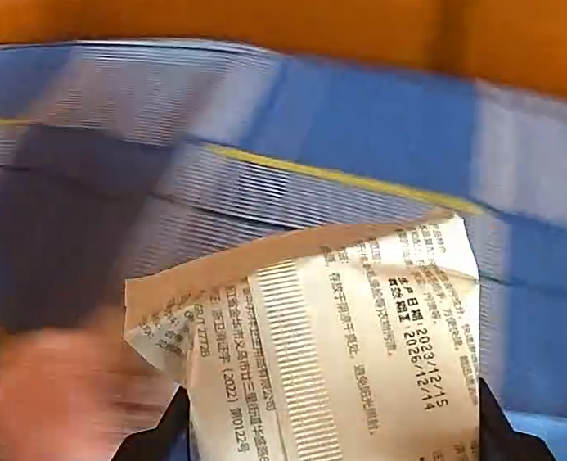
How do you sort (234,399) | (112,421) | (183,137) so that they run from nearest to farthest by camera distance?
(234,399)
(112,421)
(183,137)

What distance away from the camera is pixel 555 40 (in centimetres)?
33.9

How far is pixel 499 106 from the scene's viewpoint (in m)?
0.326

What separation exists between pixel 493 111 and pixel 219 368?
29.6 cm

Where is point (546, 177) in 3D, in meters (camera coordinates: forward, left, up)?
(0.287, -0.165, 0.035)

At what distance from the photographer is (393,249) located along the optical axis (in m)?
0.112

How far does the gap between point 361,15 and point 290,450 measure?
1.220 ft

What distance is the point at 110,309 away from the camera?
0.780ft

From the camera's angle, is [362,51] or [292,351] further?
[362,51]

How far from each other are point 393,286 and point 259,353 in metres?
0.032

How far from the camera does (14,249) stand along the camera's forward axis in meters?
0.268

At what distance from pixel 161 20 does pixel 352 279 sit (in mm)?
413

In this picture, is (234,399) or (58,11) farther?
(58,11)

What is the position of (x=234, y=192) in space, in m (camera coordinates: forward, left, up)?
(0.286, 0.028, 0.022)

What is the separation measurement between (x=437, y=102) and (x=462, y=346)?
0.866ft

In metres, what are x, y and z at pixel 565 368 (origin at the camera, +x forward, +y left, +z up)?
(0.206, -0.133, -0.065)

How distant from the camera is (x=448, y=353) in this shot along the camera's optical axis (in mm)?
99

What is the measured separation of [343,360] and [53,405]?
0.362 ft

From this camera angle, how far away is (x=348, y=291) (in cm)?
10.6

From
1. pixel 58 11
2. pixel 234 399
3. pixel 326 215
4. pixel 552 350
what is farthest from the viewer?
pixel 58 11

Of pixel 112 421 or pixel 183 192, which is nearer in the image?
pixel 112 421

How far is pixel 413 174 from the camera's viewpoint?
0.291 m

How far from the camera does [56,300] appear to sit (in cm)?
24.5
